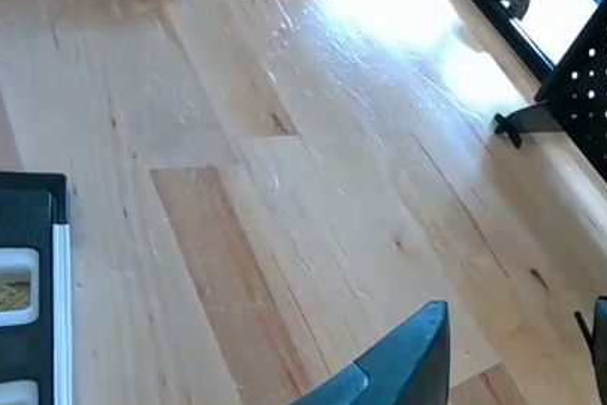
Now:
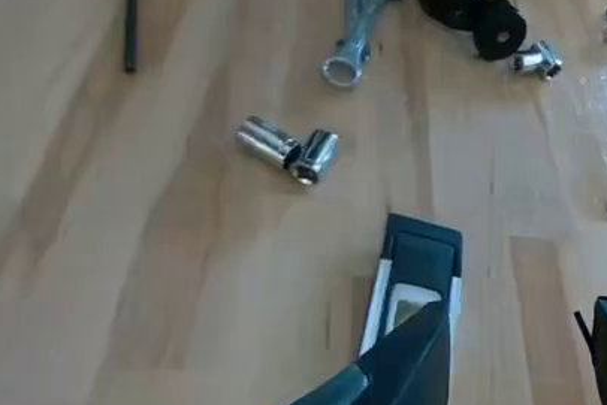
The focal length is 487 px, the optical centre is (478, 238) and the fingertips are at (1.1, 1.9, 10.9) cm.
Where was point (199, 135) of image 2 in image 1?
out of view
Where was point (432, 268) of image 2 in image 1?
[15, 221]
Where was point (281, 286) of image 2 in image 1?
out of view
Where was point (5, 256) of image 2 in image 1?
out of view
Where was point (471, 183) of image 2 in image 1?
[78, 118]
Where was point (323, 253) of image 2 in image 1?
out of view
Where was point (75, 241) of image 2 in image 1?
out of view
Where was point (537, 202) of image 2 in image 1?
[183, 128]
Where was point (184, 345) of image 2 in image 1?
out of view
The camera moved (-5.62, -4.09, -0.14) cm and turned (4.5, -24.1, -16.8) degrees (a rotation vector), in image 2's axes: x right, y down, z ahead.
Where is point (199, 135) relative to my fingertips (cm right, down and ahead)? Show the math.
In image 1: out of view, so can't triangulate
Depth ≈ 24.0 cm
Right of the camera ≈ -13.9 cm
Down from the camera ≈ -5.2 cm
From the fingertips = (right, down, depth) - fingertips = (-13.9, -5.2, 24.0) - (1.1, 1.9, 10.9) = (-15.0, -7.1, 13.1) cm
Would the fingertips close on that exact spot? no
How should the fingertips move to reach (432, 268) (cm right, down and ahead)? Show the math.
In image 1: (15, 221)
Lens distortion: small
Corrected for the turn = (15, 221) rotated by (-4.5, 24.1, 16.8) degrees = (318, 182)
Disparity in x = 318 - 432 = -114 px
Pixels from centre = 318 - 478 = -160 px
Depth = (focal length * move right - pixels from centre * move ahead) / disparity = (487 * (-5.62) - (-160) * (-0.14)) / (-114) = (-2736.94 - 22.4) / (-114) = -2759.34 / (-114) = 24.2 cm
Right of the camera = (x - centre x) * depth / focal length = (432 - 478) * 24.2 / 487 = -2.3 cm
Down from the camera = (y - centre y) * depth / focal length = (268 - 238) * 24.2 / 487 = 1.5 cm
From the fingertips = (right, down, depth) - fingertips = (-2.3, 1.5, 24.2) - (1.1, 1.9, 10.9) = (-3.4, -0.4, 13.3) cm
Would the fingertips close on that exact spot? no
